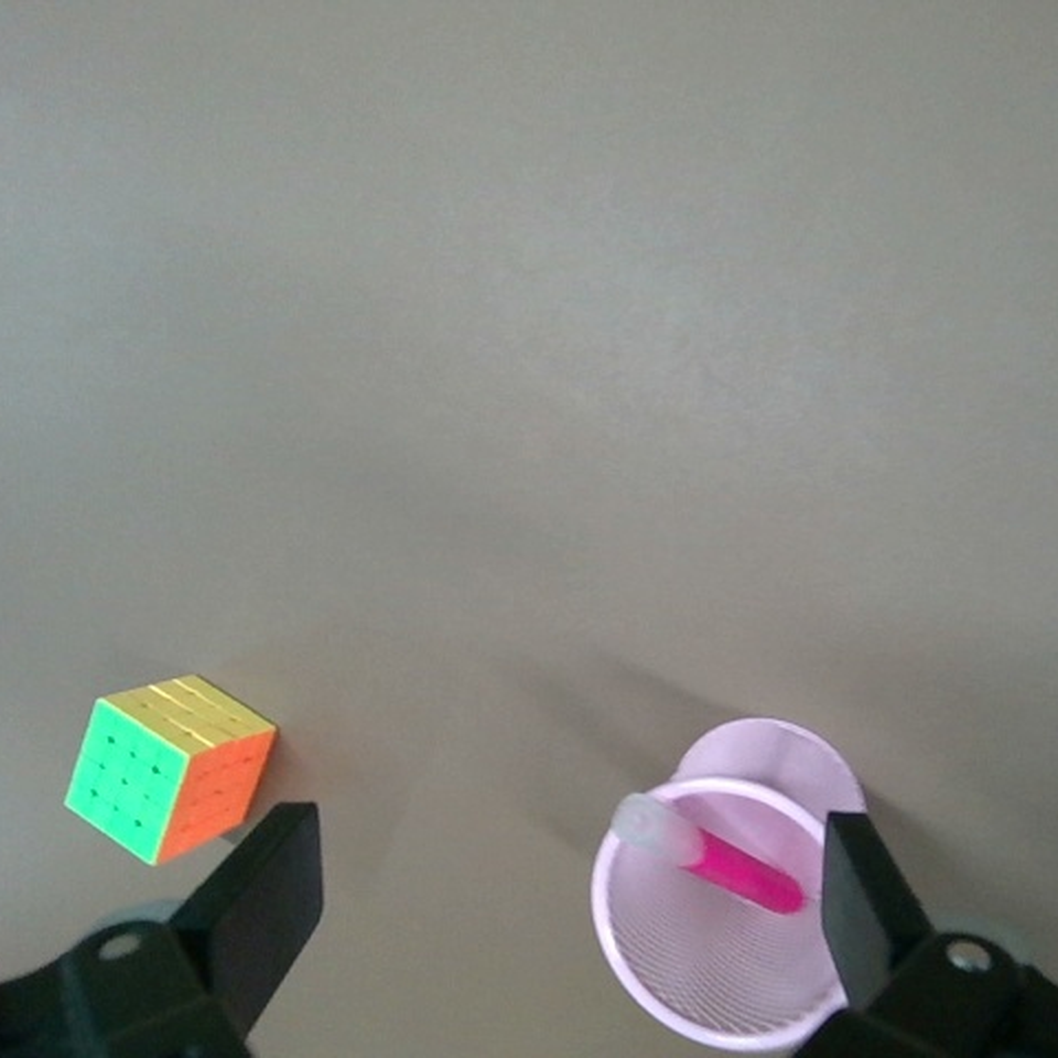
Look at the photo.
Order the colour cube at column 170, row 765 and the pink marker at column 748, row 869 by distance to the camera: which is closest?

The nearer one is the pink marker.

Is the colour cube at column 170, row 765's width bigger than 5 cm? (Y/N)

Y

